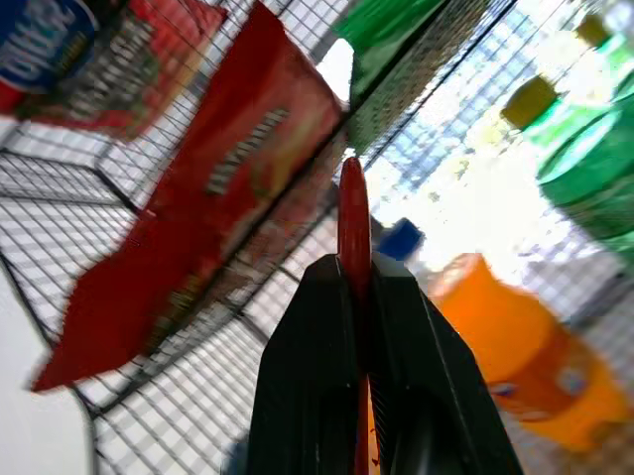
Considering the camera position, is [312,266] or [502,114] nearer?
[312,266]

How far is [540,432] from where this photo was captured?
21.4 centimetres

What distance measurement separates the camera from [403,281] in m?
0.08

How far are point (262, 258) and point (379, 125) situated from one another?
0.271 feet

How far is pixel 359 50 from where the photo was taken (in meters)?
0.12

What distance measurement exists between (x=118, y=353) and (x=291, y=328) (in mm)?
116

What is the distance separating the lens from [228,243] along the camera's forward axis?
148mm

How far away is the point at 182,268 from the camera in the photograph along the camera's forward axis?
14.5 centimetres

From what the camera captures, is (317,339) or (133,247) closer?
(317,339)

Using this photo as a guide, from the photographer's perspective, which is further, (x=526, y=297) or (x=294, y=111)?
(x=526, y=297)

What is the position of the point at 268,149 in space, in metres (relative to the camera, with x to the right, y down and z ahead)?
(-0.017, -0.031, 0.136)

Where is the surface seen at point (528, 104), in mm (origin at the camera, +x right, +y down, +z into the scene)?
(112, -71, 205)

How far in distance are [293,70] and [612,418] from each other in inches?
9.34

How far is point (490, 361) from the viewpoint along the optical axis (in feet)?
0.66

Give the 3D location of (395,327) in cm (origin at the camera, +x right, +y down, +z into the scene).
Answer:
(1.3, 1.5, 6.6)

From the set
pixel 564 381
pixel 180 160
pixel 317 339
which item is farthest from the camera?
pixel 564 381

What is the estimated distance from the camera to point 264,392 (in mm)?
60

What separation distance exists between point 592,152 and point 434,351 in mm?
209

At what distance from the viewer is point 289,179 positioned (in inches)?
5.84

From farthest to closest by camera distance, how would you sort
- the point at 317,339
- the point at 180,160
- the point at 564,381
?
1. the point at 564,381
2. the point at 180,160
3. the point at 317,339

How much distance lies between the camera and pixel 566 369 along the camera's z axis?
0.20 meters

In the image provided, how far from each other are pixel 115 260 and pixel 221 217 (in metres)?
0.04

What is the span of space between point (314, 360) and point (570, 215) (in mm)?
263
